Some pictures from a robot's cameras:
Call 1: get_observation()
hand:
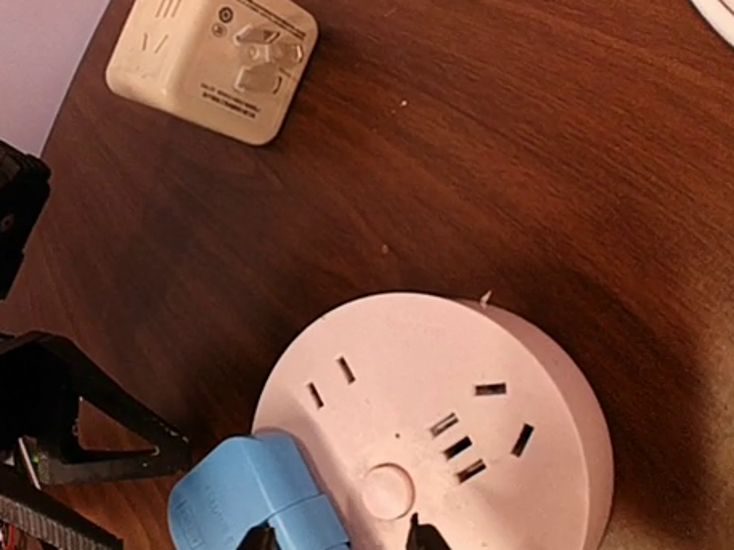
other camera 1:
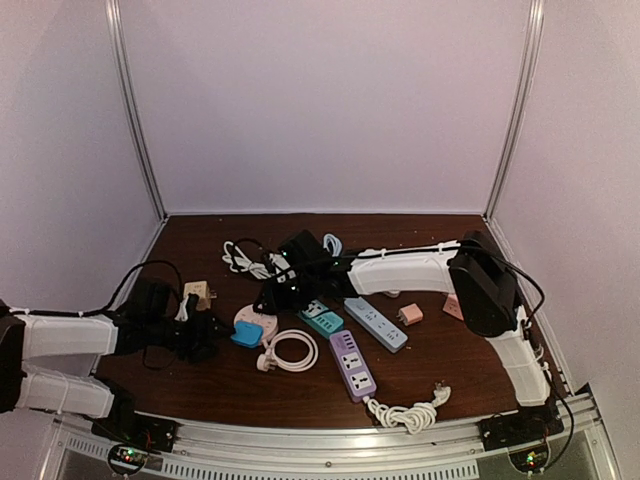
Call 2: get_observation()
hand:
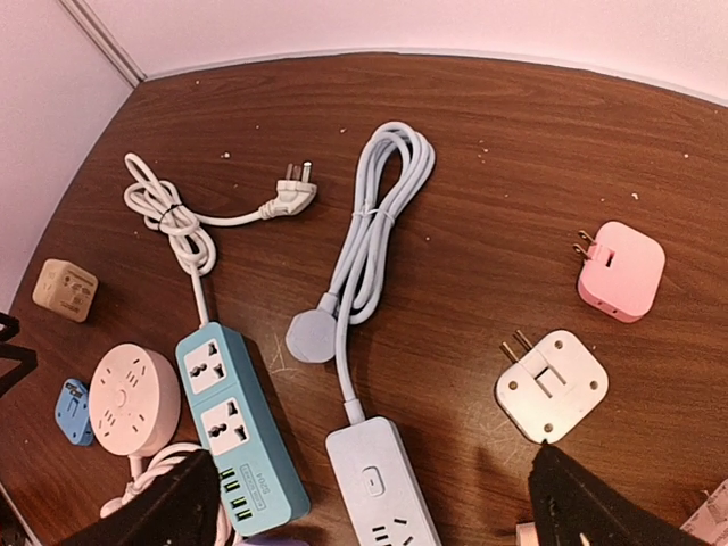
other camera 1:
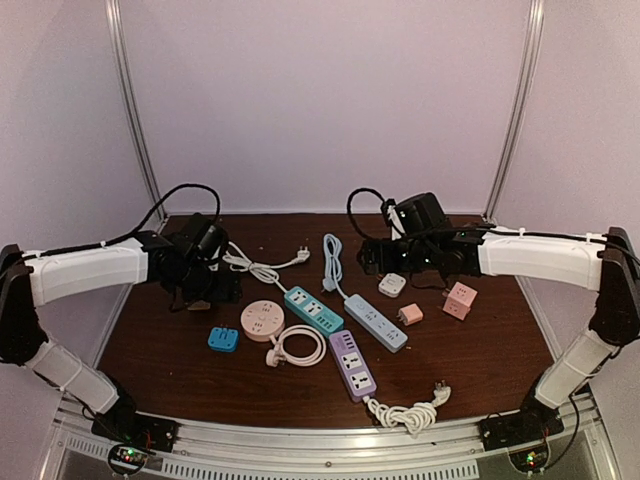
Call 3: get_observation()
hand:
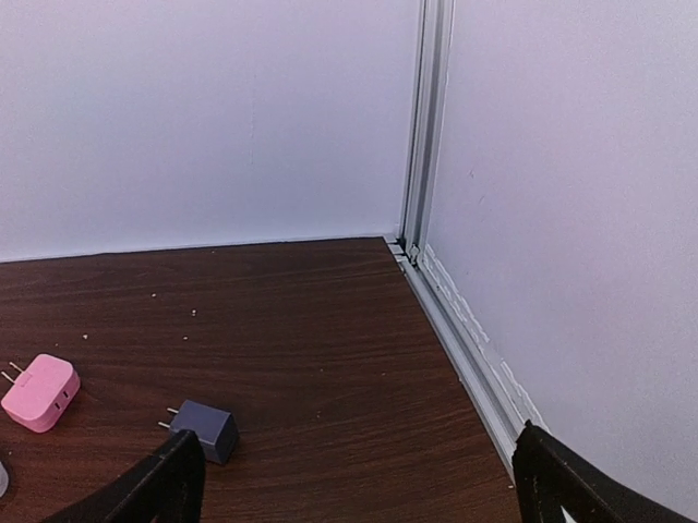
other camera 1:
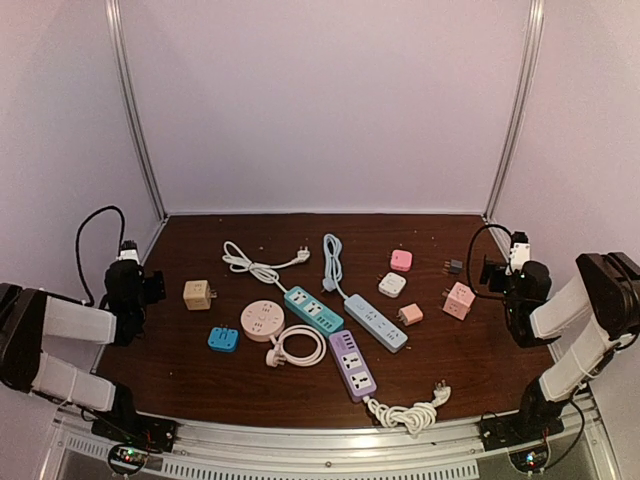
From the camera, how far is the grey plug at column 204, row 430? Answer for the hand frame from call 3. 191 mm
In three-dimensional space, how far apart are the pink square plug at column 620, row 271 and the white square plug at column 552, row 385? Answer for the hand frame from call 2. 95 mm
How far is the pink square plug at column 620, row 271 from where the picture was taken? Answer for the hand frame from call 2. 231 mm
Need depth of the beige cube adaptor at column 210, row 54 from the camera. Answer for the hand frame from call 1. 170 mm
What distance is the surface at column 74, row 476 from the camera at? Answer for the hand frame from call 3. 166 mm
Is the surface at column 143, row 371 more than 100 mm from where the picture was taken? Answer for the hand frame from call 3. yes
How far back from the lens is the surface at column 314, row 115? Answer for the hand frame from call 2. 393 mm
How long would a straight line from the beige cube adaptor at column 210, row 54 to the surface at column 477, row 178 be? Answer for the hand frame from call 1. 99 mm
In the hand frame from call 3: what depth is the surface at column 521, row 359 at 289 mm
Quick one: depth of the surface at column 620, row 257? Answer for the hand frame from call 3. 184 mm
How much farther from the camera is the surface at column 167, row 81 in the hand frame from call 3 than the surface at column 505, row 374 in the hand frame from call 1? 238 mm
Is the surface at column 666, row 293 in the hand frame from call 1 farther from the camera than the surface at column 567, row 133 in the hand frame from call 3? no
